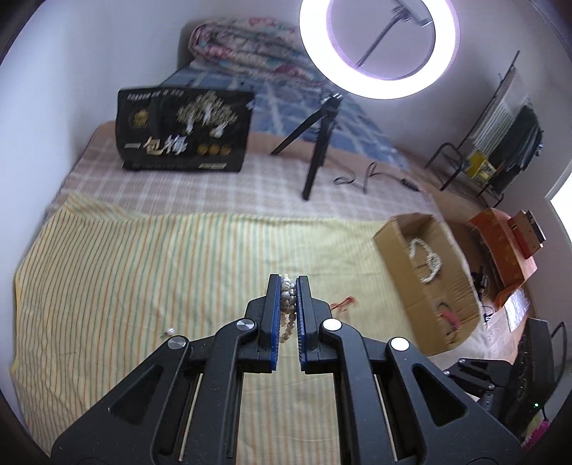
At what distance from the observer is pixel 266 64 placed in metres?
0.824

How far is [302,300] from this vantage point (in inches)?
3.78

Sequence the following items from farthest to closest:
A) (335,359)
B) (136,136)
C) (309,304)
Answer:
(136,136) → (309,304) → (335,359)

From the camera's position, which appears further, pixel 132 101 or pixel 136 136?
pixel 136 136

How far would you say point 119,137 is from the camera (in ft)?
0.857

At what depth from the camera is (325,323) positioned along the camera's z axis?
77 mm

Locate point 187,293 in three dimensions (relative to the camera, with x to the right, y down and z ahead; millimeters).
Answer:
(-119, 81, 236)

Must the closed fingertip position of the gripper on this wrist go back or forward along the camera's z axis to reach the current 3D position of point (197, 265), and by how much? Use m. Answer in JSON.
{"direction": "forward", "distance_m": 0.131}

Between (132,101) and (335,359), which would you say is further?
(132,101)

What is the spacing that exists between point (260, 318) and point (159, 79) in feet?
3.106

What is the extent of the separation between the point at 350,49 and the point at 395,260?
1536 millimetres

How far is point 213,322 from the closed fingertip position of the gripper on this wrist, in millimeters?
149

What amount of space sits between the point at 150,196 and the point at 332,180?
36.4 centimetres

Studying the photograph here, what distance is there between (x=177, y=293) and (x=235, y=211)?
15.4 centimetres

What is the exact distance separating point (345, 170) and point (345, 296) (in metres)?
0.328

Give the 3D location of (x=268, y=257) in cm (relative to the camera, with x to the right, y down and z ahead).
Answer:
(-2.6, 4.4, 30.5)

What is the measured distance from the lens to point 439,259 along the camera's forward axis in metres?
0.395

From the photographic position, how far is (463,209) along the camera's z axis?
1.600m

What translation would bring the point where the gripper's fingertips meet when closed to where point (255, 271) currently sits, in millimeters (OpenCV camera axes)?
(-42, 25, 155)

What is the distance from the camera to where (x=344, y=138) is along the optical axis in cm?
69.7

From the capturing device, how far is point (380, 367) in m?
0.061

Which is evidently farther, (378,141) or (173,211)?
(378,141)

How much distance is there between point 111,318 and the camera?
0.177 m

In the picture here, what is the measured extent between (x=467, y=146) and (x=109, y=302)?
2628mm

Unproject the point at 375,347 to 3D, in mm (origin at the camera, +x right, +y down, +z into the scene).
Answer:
(33, 45, 68)

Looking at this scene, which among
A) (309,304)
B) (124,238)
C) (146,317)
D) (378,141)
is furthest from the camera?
(378,141)

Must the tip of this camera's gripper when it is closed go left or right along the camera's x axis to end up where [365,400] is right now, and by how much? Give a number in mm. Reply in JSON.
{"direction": "right", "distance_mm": 21}
